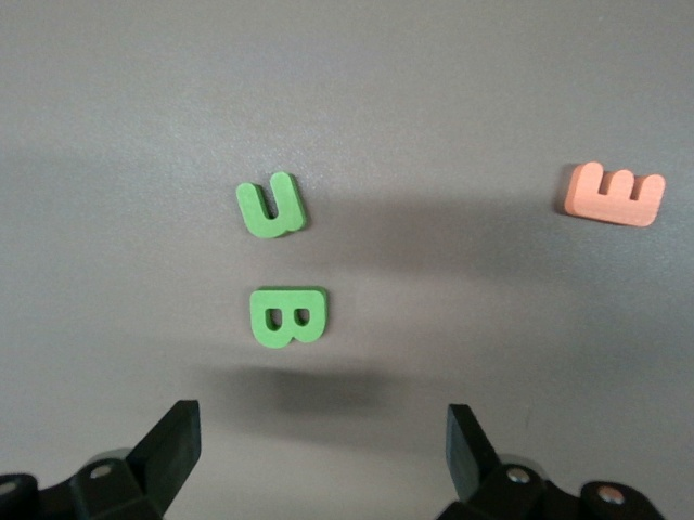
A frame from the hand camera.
Prompt: Is the small green letter at column 287, row 300 found on the right side of the jaws from the camera's view?
Response: no

Prompt: Give the vertical distance between the gripper's pointing direction and the small green letter at column 287, row 300 in the hand-mounted camera view.
Response: up 4.6 cm

Prompt: Along the gripper's forward direction, how far do the fingertips have left to the small green letter at column 287, row 300?
Response: roughly 1.3 cm

